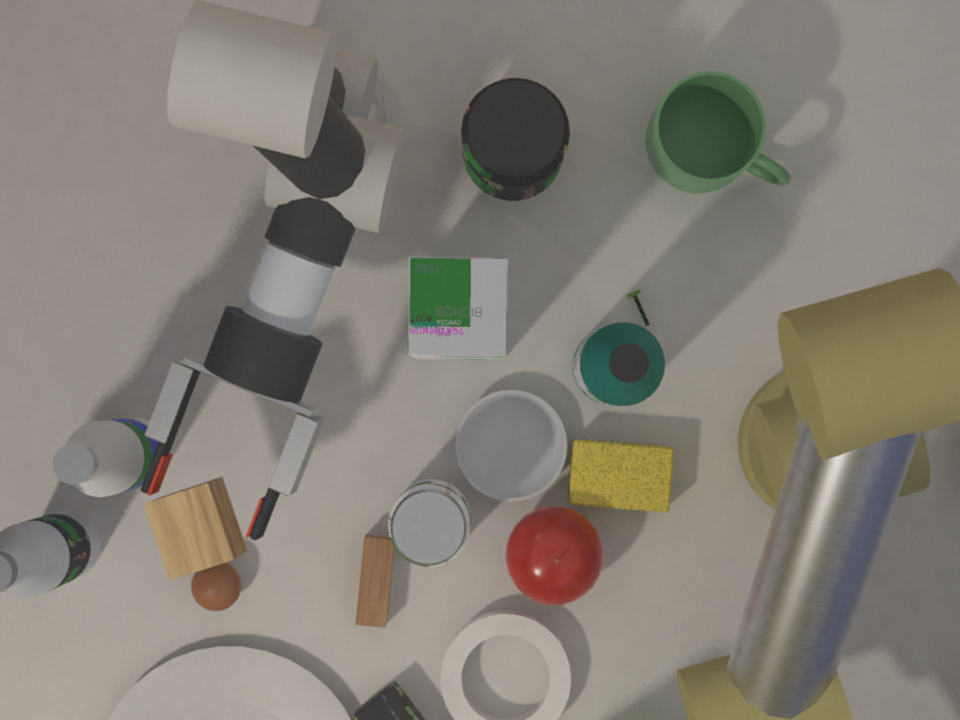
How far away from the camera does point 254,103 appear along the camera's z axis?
1.087 m

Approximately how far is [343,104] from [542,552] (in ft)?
1.307

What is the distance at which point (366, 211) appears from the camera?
1.312 metres

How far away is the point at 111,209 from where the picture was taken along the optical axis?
1514 millimetres

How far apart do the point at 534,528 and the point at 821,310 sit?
380 mm

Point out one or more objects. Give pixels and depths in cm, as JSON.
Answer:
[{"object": "bottle", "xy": [106, 456], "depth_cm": 132.4}, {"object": "bowl", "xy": [511, 445], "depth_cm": 150.7}]

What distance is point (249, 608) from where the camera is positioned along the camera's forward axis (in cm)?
150.9

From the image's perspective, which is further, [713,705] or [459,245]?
[459,245]

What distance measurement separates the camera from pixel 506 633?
1484 millimetres

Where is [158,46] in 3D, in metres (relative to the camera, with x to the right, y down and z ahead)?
(-0.280, -0.273, 1.517)

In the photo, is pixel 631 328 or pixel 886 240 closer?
pixel 631 328

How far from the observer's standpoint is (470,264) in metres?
1.305

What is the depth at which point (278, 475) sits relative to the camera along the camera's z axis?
1346 mm

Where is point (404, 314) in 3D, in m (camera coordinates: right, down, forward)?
(-0.066, -0.040, 1.513)

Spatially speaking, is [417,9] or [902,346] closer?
[902,346]

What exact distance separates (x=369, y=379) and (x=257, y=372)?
8.20 inches

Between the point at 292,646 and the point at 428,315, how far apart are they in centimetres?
36.9

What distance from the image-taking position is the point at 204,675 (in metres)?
1.496
